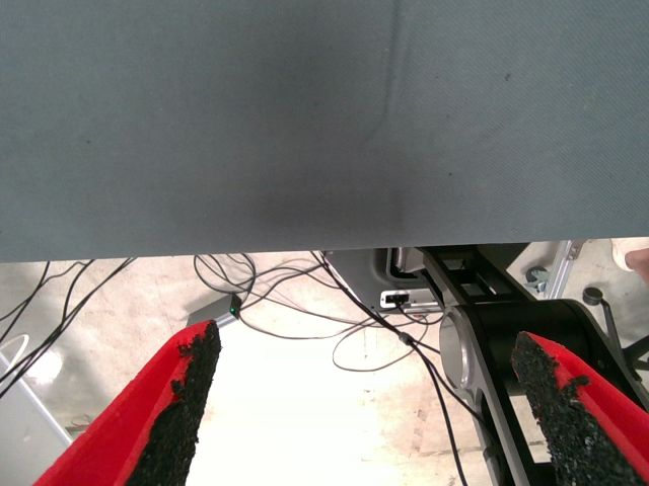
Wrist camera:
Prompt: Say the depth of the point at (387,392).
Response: About 181.9 cm.

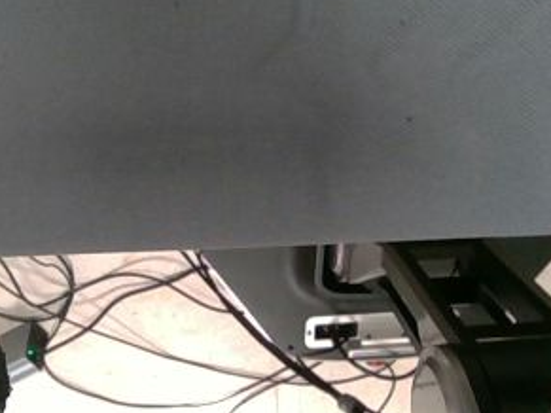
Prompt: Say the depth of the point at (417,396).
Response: About 59.1 cm.

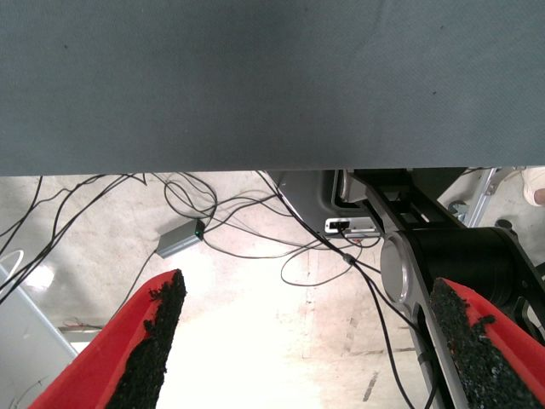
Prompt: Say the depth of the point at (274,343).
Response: About 212.9 cm.

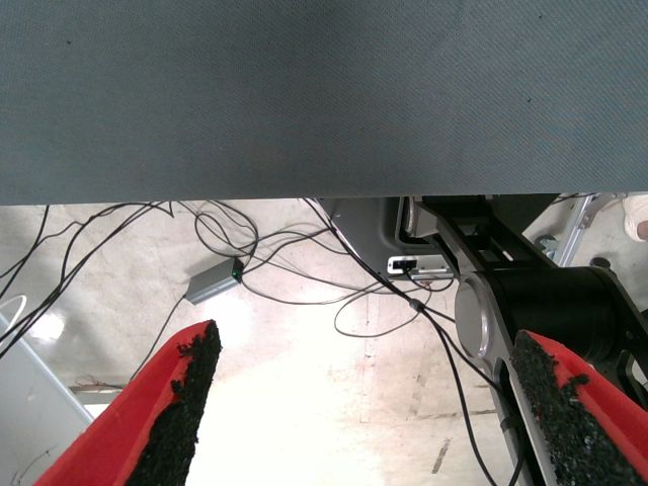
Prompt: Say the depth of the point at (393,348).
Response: About 178.5 cm.

